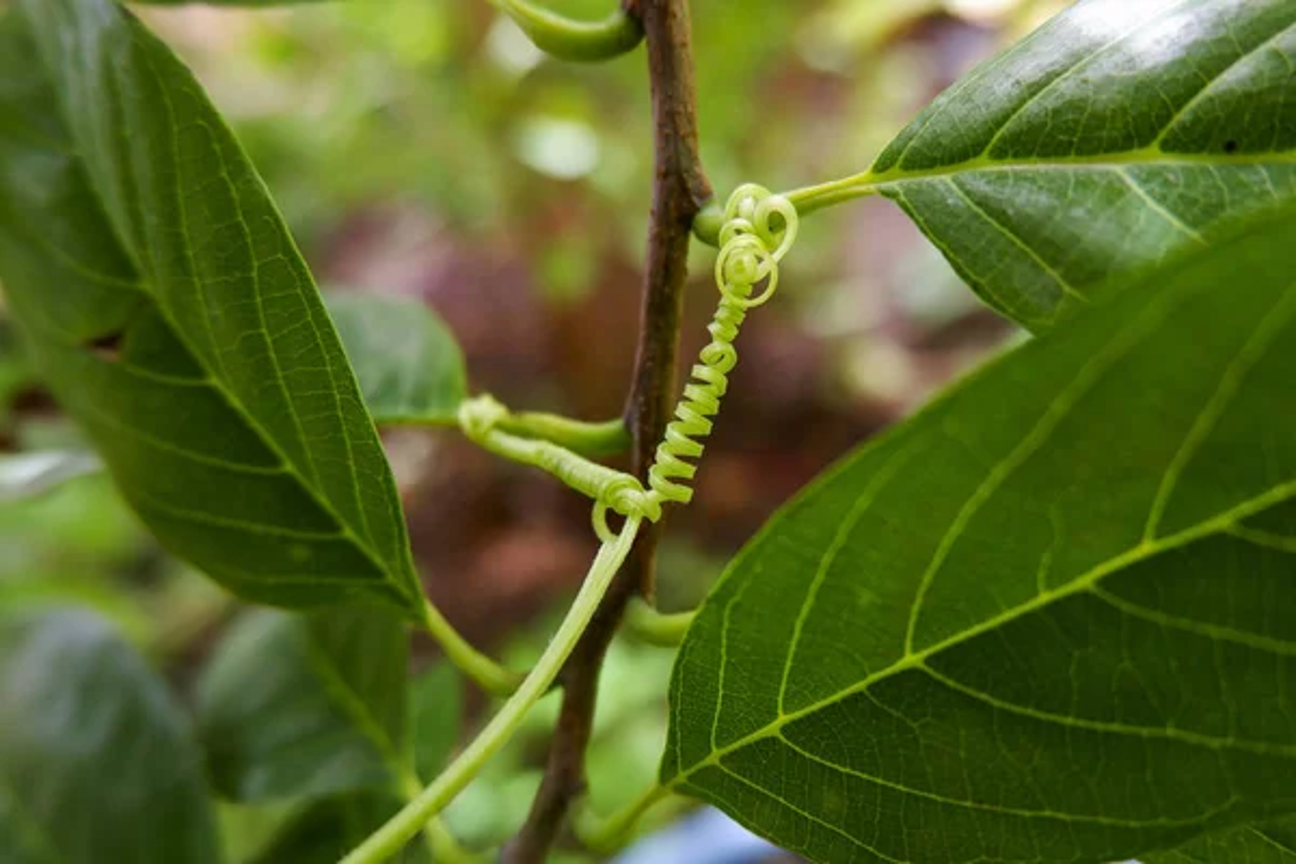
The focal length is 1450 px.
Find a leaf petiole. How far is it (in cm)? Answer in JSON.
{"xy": [569, 433], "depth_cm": 16.0}
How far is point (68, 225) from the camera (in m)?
0.159
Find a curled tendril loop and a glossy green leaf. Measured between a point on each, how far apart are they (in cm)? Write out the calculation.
Curled tendril loop: at (709, 379), depth ≈ 13.6 cm
Glossy green leaf: at (307, 705), depth ≈ 20.5 cm
Gap across the image ≈ 6.9 cm
Depth gap = 20.5 - 13.6 = 6.9 cm
Total distance = √(gap across the image² + depth gap²) = √(6.9² + 6.9²) = 9.8 cm
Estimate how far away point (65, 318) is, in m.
0.161
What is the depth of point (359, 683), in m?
0.201
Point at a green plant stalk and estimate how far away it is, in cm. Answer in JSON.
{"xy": [795, 199], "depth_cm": 14.3}
